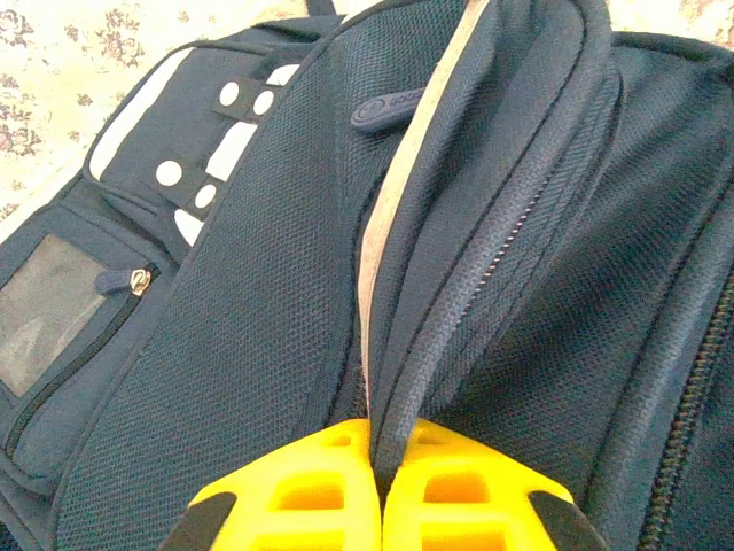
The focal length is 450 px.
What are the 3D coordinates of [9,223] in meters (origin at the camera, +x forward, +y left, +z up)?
(0.370, 0.302, 0.044)

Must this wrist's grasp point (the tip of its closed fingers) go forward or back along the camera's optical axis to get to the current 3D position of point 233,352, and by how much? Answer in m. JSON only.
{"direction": "forward", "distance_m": 0.024}

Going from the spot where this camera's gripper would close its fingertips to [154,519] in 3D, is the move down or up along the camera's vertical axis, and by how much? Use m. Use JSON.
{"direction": "down", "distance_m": 0.025}

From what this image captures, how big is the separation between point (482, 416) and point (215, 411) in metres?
0.066

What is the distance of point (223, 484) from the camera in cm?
6.5

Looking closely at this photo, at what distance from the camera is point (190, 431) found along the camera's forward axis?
0.376 feet

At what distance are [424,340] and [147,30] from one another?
0.440 meters

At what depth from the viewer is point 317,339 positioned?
11.1 centimetres

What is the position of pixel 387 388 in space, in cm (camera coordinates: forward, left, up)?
(7.4, -0.2, -1.8)

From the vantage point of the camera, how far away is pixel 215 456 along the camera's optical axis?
0.111 m

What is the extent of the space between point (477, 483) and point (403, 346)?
0.94 inches

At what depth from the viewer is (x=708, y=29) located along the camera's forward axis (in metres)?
0.365

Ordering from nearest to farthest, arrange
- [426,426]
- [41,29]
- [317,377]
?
[426,426] < [317,377] < [41,29]

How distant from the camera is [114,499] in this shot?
0.375 feet

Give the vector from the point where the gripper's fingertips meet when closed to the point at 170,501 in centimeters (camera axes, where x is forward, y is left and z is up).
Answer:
(1.8, 5.2, -2.1)

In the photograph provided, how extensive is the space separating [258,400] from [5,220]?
0.388 m

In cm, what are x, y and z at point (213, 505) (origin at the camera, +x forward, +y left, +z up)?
(6.0, 2.1, -3.1)

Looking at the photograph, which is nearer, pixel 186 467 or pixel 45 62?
pixel 186 467

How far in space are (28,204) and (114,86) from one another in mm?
125

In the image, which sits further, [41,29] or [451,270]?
[41,29]

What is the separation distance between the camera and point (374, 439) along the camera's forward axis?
0.239ft

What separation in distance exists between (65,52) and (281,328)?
1.221 ft

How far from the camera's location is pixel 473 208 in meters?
0.077

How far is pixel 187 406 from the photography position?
11.7 cm

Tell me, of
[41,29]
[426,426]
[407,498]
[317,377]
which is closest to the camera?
[407,498]

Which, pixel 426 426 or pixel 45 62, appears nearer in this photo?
pixel 426 426

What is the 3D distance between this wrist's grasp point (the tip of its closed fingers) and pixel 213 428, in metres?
0.046
